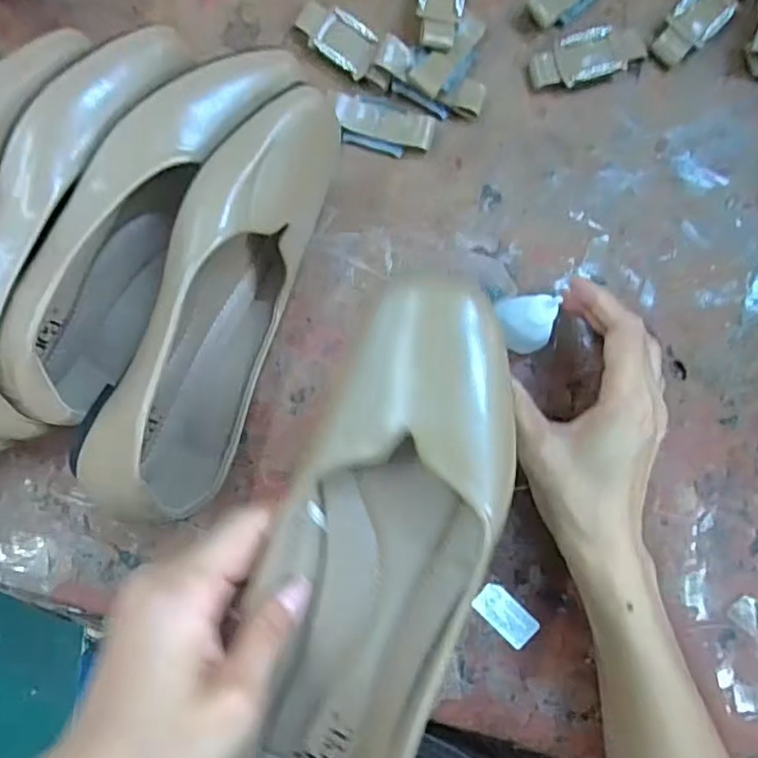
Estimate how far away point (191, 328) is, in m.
0.29
